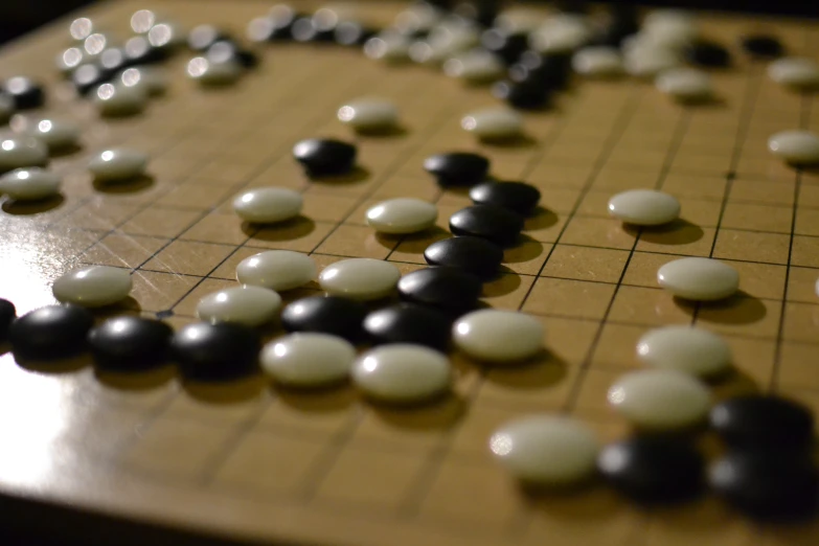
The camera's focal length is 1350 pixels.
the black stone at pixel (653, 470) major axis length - 22mm
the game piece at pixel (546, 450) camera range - 278mm
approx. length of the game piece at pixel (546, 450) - 22mm
